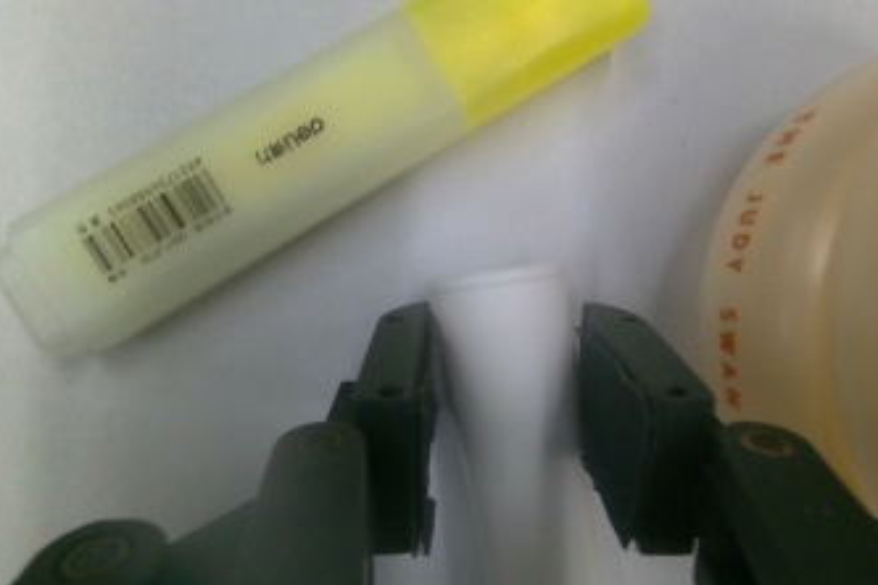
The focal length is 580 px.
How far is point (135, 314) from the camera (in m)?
0.10
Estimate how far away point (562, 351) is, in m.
0.09
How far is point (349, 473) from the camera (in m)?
0.06
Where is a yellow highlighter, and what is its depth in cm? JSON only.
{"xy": [119, 251], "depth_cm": 9.2}
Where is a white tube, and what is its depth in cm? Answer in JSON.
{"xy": [499, 309], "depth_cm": 8.6}
